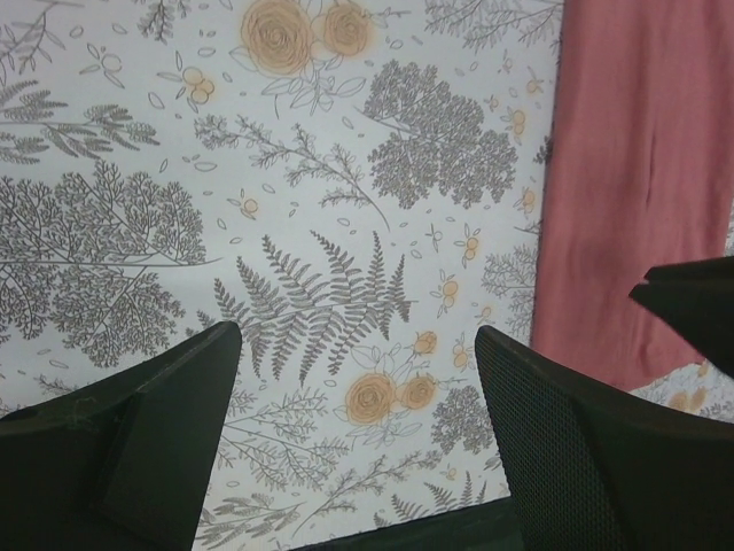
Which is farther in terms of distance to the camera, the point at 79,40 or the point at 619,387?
the point at 619,387

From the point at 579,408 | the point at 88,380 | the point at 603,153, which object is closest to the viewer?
the point at 579,408

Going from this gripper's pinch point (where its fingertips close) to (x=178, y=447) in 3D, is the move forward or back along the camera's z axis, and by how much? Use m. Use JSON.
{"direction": "back", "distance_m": 0.048}

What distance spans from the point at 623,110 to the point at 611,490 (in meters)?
0.381

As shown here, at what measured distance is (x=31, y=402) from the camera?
0.231 metres

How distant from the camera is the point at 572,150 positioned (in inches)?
13.48

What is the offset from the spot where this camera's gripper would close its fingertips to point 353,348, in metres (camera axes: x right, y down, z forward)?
(-0.002, 0.029, 0.158)

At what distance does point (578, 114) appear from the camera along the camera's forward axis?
1.102ft

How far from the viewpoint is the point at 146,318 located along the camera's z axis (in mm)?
246

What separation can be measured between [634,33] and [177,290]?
38.3cm

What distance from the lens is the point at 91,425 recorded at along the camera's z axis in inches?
2.73

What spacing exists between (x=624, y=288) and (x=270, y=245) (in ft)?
1.092

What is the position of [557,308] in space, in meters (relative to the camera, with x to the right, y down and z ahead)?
(0.169, 0.024, 0.378)

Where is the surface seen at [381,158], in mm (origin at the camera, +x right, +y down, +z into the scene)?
(15, -76, 284)

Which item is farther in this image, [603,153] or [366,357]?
[603,153]

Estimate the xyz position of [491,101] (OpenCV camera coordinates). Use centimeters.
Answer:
(9.2, -12.3, 30.9)

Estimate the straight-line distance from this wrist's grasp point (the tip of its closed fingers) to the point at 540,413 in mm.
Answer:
68

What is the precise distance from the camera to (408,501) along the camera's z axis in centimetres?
36.2

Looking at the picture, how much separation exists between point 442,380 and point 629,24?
0.307 m

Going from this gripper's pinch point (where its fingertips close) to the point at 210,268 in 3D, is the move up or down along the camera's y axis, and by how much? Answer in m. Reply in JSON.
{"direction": "up", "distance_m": 0.025}

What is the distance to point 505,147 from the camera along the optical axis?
1.059ft

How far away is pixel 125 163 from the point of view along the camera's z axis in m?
0.225

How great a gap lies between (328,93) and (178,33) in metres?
0.083

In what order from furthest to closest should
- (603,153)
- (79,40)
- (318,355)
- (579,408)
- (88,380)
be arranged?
(603,153) → (318,355) → (88,380) → (79,40) → (579,408)

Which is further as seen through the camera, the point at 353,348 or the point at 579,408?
the point at 353,348

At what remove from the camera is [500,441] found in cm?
12.3

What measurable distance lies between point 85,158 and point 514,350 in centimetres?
21.6
